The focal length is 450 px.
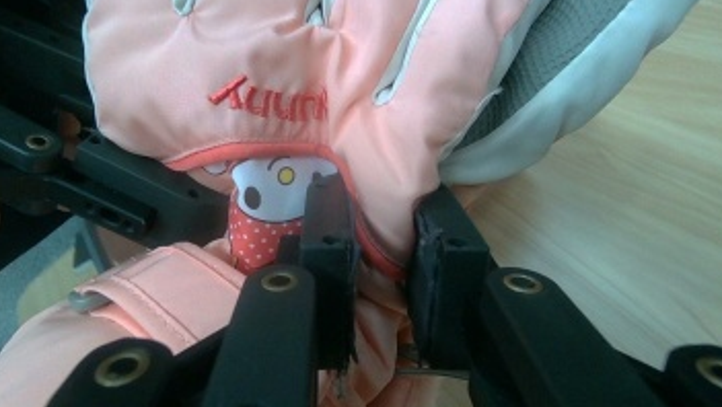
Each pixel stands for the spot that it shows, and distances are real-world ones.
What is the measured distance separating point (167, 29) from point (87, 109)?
0.200ft

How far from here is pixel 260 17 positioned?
90mm

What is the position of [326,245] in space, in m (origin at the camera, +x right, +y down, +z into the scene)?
(-0.006, 0.007, 0.075)

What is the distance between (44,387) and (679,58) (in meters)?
0.391

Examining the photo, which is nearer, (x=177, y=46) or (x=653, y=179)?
(x=177, y=46)

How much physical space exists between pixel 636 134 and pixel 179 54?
0.298 m

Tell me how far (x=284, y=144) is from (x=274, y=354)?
0.054 metres

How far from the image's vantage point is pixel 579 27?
0.092 metres

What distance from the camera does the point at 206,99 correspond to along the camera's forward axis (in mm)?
91

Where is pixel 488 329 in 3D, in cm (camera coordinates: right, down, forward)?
(2.0, 2.0, 7.2)

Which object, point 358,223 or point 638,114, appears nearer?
point 358,223

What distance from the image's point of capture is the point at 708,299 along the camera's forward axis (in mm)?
235

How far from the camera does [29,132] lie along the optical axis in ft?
0.357

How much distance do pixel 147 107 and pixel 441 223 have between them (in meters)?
0.066

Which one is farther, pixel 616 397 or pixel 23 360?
pixel 23 360

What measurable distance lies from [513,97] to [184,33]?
0.231ft

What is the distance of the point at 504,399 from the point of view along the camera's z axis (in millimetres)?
69

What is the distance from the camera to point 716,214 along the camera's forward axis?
255mm

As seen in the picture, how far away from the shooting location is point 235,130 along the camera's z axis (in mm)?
94

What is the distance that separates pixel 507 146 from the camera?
0.324 feet

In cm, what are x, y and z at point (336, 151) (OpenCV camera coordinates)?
(-0.6, -1.2, 9.8)

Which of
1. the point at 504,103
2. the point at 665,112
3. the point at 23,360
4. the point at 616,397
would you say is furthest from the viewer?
the point at 665,112

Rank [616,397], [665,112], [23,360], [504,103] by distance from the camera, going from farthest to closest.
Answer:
[665,112], [504,103], [23,360], [616,397]
